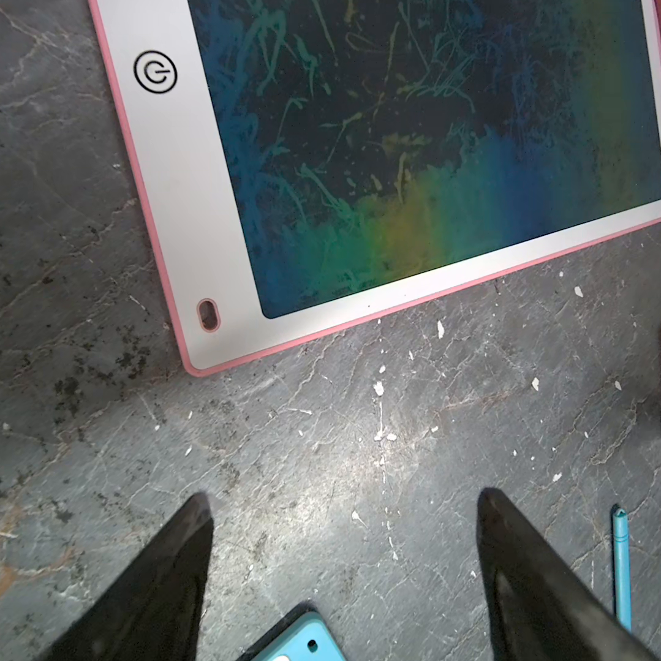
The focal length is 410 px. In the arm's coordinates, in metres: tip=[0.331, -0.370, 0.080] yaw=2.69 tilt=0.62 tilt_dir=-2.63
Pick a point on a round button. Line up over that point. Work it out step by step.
Round button: at (157, 77)
Spot straight below the gripper: (282, 442)
Offset right in the picture ≈ -0.043 m
Offset up in the picture ≈ 0.117 m
Picture right, in the arm's axes = (cos(yaw), sin(yaw)) = (cos(2.69), sin(2.69)) = (-0.900, 0.436)
Picture up, in the arm's axes = (-sin(yaw), cos(yaw)) = (-0.436, -0.900)
Move = offset right × picture right + offset up × picture up = -0.043 × (-0.900, 0.436) + 0.117 × (-0.436, -0.900) = (-0.012, -0.124) m
New position = tip + move = (0.331, -0.370) + (-0.012, -0.124) = (0.319, -0.494) m
Length of the move = √((-0.012)² + (-0.124)²) = 0.125 m
Lined up to begin with (within 0.02 m)? 0.125 ≥ 0.02, so no
